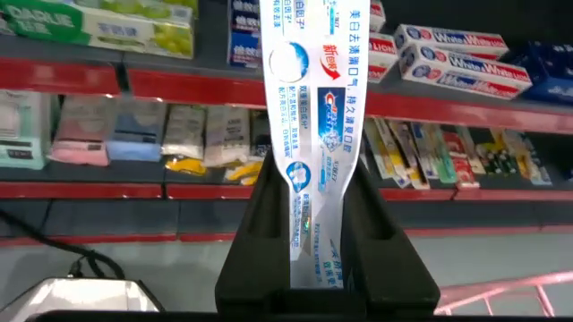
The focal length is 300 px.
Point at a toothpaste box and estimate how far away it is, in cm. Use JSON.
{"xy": [450, 70], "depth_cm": 44.8}
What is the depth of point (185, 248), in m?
1.16
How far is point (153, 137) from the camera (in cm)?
72.9
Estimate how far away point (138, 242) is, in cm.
113.2
